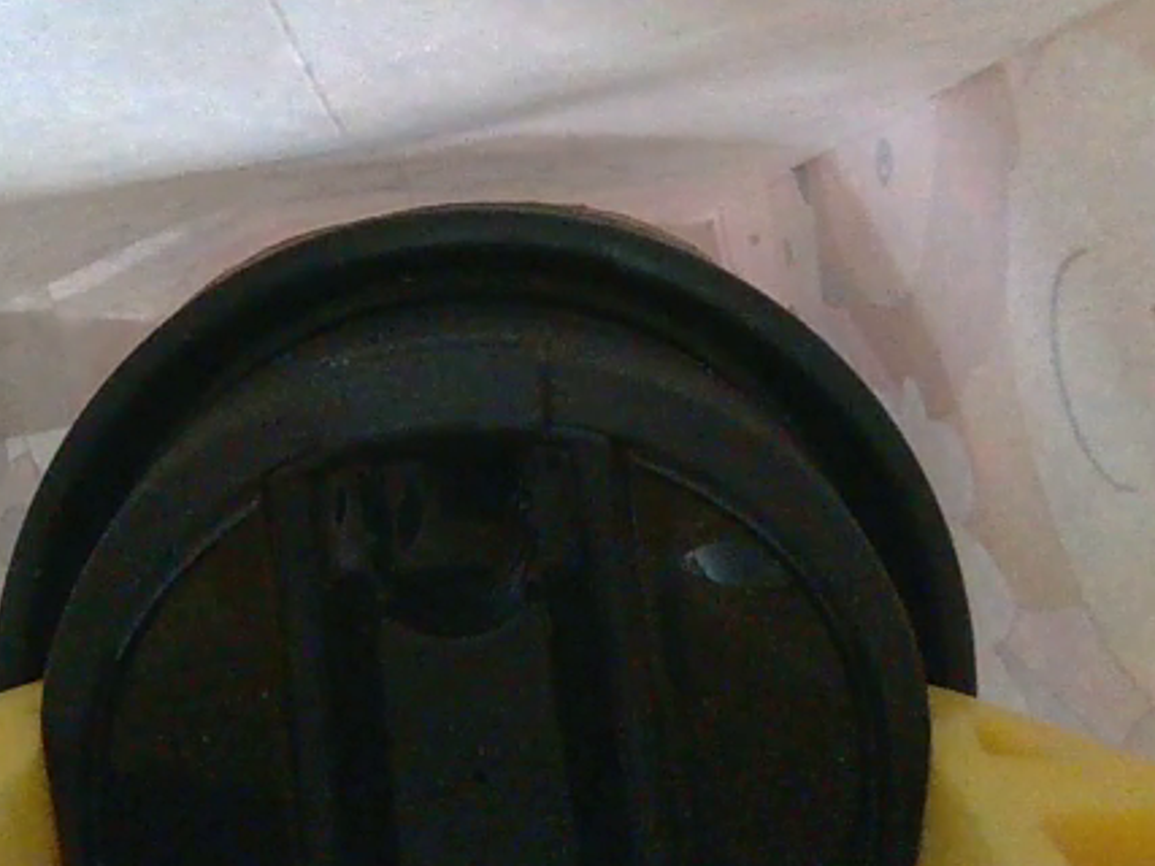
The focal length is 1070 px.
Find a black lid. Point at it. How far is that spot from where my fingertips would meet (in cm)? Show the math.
Where the fingertips would meet: pixel (480, 746), depth ≈ 9.3 cm
Black lid: pixel (480, 642), depth ≈ 7.5 cm
Ahead = object depth - fingertip depth = 7.5 - 9.3 = -1.8 cm
Right of the fingertips ≈ 0.0 cm
Down from the fingertips ≈ -1.4 cm
Distance = √(ahead² + right² + down²) = √((-1.8)² + 0.0² + (-1.4)²) = 2.3 cm
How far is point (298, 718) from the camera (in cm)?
7.4
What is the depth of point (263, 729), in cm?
7.5
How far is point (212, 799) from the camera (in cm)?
7.4
